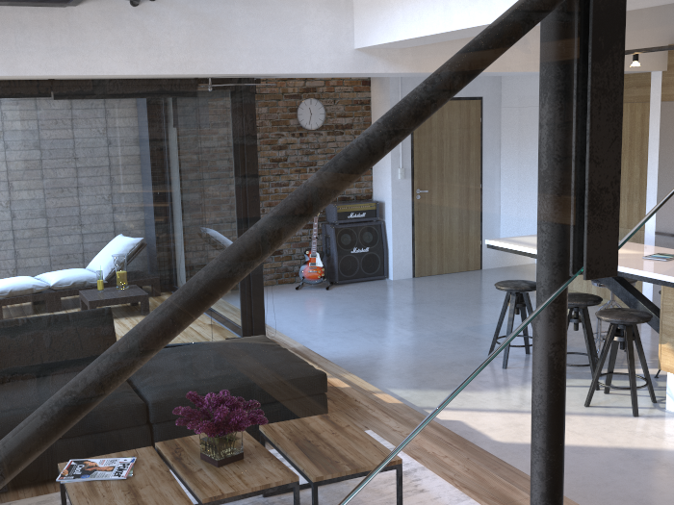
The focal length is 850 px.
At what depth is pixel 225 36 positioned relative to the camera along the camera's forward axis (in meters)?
0.45

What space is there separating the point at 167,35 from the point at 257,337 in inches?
6.7

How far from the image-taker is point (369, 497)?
3930 millimetres

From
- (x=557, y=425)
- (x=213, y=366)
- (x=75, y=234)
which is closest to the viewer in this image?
(x=75, y=234)

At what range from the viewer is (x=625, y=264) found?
5805mm

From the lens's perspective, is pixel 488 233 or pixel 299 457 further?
pixel 488 233

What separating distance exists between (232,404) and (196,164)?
14 centimetres

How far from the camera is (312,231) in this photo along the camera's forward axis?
49 cm

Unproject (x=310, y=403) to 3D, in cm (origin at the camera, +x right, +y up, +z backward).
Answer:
(-2, -9, -50)

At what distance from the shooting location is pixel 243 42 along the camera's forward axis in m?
0.45

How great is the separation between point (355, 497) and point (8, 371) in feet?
12.1

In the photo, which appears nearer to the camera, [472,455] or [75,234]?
[75,234]

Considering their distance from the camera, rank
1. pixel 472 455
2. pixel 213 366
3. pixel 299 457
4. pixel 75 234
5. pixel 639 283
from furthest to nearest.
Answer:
pixel 639 283 > pixel 472 455 > pixel 299 457 > pixel 213 366 > pixel 75 234

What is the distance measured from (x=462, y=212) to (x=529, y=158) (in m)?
0.06

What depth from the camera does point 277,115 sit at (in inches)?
18.5

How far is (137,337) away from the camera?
1.48ft

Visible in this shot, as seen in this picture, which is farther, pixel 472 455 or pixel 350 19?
pixel 472 455

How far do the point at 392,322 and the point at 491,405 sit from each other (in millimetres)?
5415

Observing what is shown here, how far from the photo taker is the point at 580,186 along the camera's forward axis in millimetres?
566

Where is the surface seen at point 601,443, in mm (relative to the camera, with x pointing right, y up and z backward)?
(1561, -1133, -5034)

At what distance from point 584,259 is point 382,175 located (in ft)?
0.53

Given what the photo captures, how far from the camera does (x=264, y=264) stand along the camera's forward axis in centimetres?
48

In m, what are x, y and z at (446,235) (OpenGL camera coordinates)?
(0.07, 0.01, -0.53)
